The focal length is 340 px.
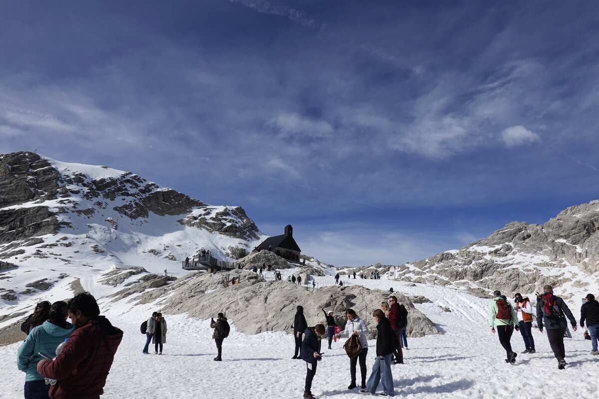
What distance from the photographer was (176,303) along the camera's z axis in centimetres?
3581

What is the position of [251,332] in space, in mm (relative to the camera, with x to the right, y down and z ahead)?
(-3326, 9282, 23891)

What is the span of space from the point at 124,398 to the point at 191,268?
5309cm

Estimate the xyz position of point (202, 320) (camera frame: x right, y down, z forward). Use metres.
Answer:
(-8.13, 10.17, 28.66)

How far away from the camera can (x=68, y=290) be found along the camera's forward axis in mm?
69375

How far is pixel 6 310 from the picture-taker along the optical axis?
205ft

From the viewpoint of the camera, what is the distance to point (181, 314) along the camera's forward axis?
31.4 m

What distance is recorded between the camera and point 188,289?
133 ft

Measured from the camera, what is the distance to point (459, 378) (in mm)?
9539

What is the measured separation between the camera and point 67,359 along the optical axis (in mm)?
3799

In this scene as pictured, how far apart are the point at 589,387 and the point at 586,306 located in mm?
4591

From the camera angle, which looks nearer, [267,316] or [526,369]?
[526,369]

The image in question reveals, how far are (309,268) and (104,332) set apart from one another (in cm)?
5866

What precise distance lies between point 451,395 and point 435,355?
5.75 m

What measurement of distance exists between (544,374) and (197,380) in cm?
1027

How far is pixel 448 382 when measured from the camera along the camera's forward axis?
9336mm

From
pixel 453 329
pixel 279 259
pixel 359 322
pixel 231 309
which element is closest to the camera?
pixel 359 322

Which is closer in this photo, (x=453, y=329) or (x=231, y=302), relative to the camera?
(x=453, y=329)

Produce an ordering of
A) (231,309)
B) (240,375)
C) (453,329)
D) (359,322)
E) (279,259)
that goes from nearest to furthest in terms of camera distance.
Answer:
(359,322)
(240,375)
(453,329)
(231,309)
(279,259)

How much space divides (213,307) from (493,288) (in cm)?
7063

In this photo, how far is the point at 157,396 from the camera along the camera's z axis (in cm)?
952

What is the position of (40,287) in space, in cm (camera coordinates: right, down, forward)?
(-5756, 1945, 7600)

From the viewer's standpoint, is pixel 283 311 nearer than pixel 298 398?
No
